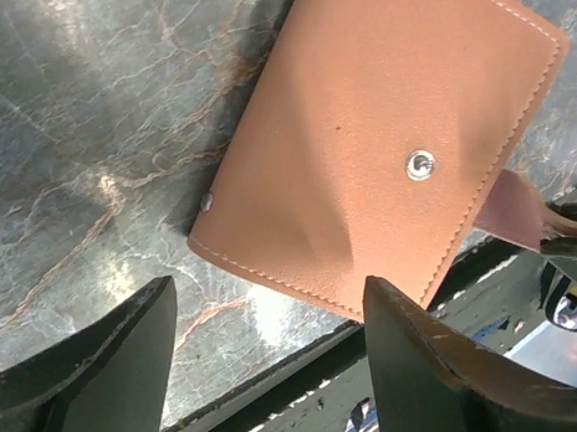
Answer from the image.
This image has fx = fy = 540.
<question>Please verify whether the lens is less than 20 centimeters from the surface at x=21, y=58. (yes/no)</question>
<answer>yes</answer>
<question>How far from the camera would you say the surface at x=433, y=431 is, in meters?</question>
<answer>I'd estimate 0.084 meters.</answer>
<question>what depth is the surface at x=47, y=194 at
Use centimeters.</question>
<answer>It's 13.5 centimeters away.</answer>
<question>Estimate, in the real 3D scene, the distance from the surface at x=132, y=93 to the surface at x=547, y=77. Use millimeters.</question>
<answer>Just about 117 millimeters.</answer>
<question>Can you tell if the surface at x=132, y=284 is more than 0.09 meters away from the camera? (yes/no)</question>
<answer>yes</answer>
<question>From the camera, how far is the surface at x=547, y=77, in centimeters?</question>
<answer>Around 15.7 centimeters.</answer>
